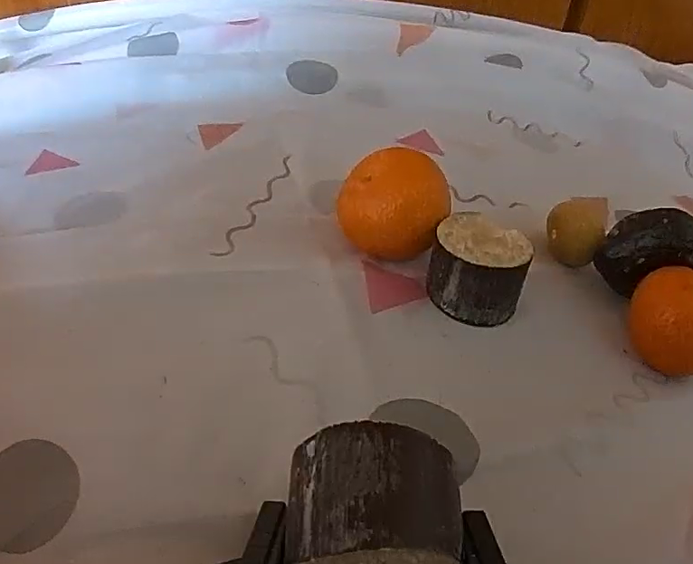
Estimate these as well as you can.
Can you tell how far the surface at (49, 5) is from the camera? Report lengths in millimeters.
368 millimeters
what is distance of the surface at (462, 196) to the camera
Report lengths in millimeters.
241 millimeters
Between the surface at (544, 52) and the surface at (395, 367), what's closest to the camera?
the surface at (395, 367)
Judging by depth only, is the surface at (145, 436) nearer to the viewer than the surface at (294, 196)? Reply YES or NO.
YES
